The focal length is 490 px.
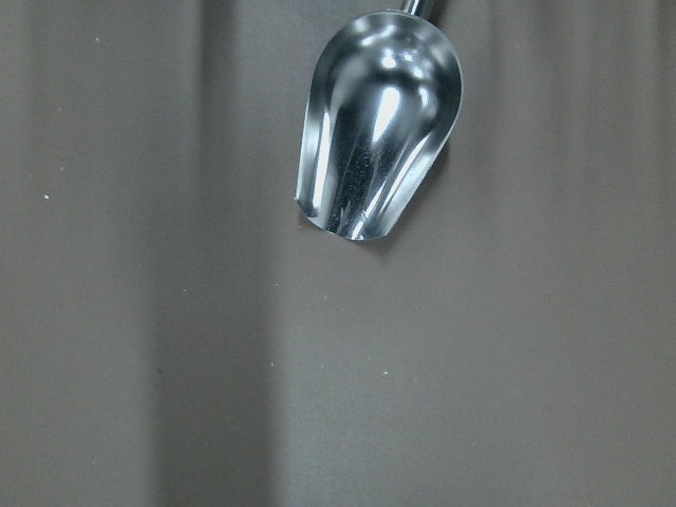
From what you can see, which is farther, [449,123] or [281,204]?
[281,204]

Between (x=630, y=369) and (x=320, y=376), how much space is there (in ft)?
0.73

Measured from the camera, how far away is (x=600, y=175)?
1.137 ft

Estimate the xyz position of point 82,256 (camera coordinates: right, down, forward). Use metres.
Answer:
(-0.183, 0.003, 0.348)

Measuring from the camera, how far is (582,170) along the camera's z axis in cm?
34.6

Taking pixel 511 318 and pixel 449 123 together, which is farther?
pixel 511 318

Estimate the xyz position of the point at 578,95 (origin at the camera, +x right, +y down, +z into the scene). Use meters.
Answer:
(0.169, -0.111, 0.346)

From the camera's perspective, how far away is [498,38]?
34.5cm

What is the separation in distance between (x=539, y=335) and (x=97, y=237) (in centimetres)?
32.3

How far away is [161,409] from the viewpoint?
13.78 inches

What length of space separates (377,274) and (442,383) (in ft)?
0.30

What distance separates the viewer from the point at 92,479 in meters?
0.35

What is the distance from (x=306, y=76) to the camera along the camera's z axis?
1.134 feet

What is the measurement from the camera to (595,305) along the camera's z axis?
348mm

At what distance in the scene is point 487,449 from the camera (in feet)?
1.15

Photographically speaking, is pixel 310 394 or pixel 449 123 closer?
pixel 449 123

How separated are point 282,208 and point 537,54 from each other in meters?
0.21

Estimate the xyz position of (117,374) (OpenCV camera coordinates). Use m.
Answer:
(-0.159, 0.088, 0.350)

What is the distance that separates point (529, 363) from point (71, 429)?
0.33 m

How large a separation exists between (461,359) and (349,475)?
0.12 m

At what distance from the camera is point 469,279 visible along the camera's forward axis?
0.35m
